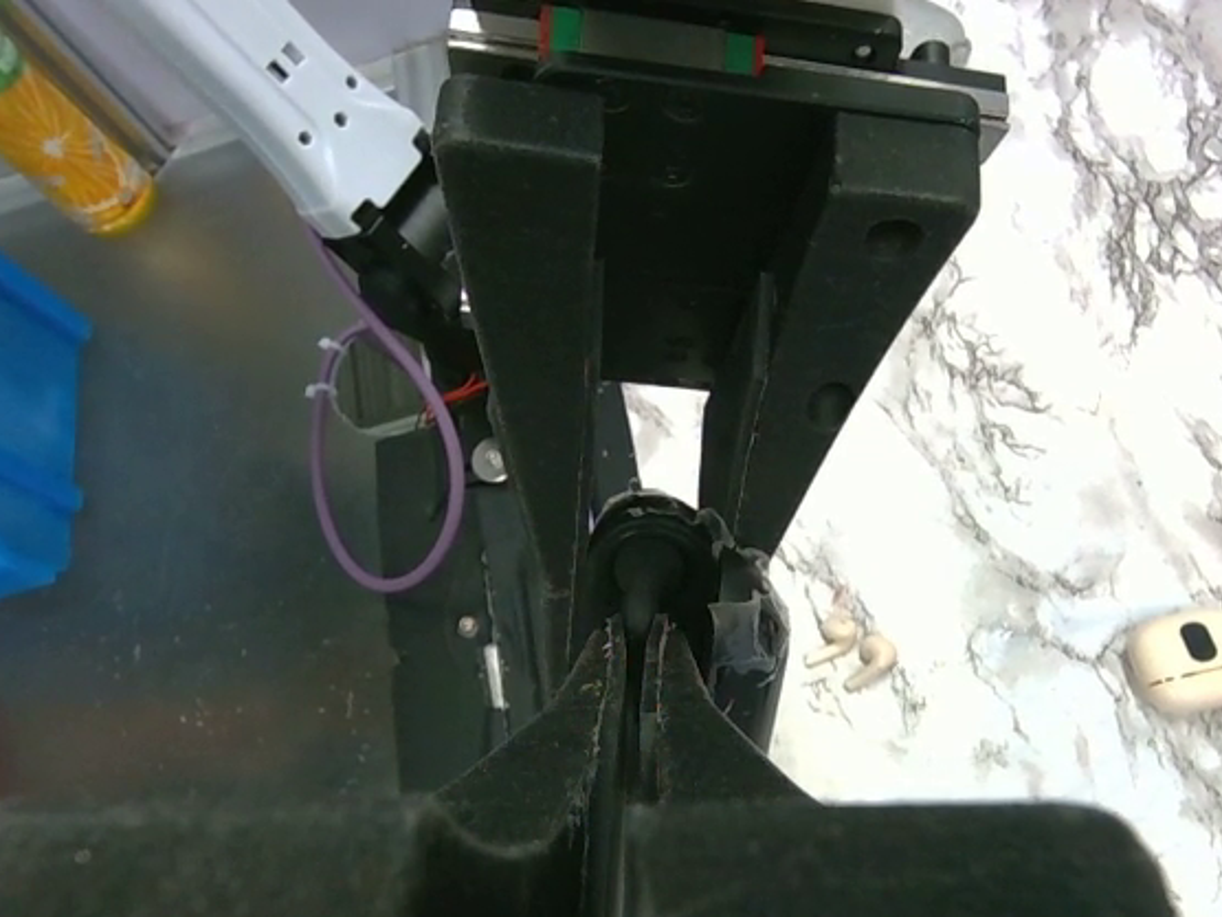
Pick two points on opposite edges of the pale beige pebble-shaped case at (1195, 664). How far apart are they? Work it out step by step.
Actual size ~ 4.3 cm
Opposite edges: (1185, 613), (1204, 708)
Apparent size = sqrt((1204 - 1185)**2 + (708 - 613)**2) = 97 px
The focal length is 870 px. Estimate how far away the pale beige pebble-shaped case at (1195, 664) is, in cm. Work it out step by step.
Distance from the camera = focal length * actual size / apparent size = 870 * 4.3 / 97 = 38.6 cm
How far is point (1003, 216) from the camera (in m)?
0.52
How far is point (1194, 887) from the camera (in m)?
0.38
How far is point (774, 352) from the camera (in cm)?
13.6
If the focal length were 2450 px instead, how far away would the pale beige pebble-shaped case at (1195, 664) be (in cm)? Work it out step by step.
Distance from the camera = focal length * actual size / apparent size = 2450 * 4.3 / 97 = 108.6 cm
